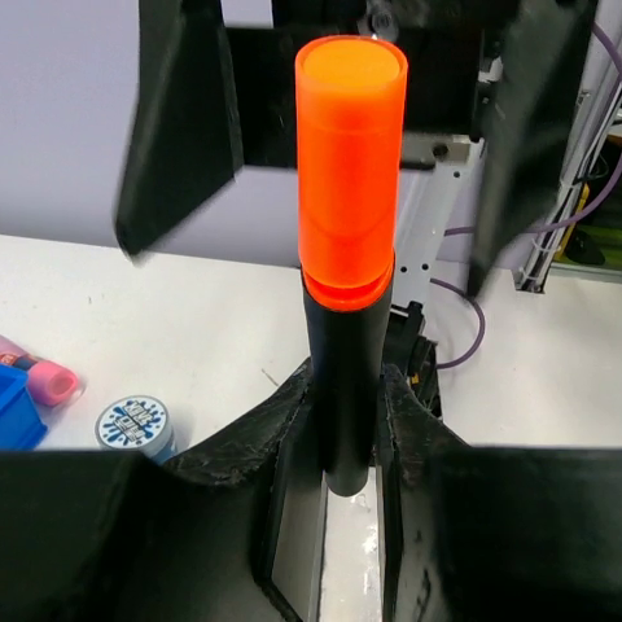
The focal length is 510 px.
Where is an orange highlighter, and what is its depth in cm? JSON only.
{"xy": [351, 78], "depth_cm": 6.3}
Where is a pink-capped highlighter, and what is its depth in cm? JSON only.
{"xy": [52, 382], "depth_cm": 52.7}
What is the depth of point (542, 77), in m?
0.125
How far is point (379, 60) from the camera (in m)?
0.065
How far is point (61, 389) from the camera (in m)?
0.535
